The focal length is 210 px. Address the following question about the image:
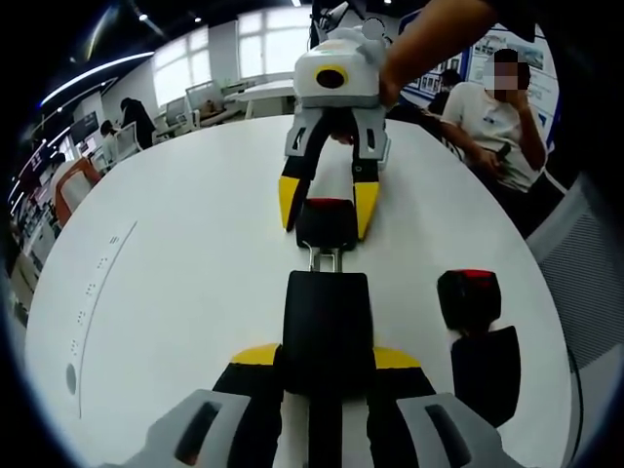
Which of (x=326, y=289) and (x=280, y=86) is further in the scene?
(x=280, y=86)

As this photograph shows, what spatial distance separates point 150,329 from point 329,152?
0.34m

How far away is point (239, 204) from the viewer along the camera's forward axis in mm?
221

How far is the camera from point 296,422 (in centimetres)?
9.1

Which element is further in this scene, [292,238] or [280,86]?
[280,86]

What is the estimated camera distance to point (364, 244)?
0.18m

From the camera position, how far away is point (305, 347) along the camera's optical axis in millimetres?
97

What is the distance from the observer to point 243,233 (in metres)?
0.19

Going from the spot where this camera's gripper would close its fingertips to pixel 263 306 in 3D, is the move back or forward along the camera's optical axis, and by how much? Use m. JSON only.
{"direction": "forward", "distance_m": 0.027}

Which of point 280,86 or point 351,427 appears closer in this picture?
point 351,427

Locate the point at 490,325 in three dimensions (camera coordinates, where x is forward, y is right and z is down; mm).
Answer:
(125, 145, 61)

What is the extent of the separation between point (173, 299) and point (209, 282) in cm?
3.8

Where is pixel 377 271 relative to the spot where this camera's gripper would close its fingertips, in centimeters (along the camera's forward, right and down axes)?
(4.8, 4.2, -4.4)

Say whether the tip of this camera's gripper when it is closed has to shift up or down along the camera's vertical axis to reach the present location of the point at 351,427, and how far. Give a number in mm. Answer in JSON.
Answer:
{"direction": "down", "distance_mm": 44}

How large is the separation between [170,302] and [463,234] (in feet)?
0.99

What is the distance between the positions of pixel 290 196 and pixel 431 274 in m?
0.14

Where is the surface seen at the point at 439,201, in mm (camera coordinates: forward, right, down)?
(233, 154, -68)

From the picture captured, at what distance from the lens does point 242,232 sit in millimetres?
191

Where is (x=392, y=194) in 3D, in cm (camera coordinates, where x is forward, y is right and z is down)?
(23.5, 8.7, -7.2)

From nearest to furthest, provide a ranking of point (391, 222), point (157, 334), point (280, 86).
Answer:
point (157, 334) < point (391, 222) < point (280, 86)

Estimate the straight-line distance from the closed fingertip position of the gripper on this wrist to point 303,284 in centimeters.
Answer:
4.3

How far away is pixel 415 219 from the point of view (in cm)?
20.6

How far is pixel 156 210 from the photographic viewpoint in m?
0.22

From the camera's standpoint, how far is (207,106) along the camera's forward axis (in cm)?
178.1

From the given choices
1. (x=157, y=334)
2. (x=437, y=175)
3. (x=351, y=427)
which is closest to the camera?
(x=351, y=427)

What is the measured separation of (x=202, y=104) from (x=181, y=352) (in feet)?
9.43

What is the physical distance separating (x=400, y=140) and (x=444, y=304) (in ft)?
1.25
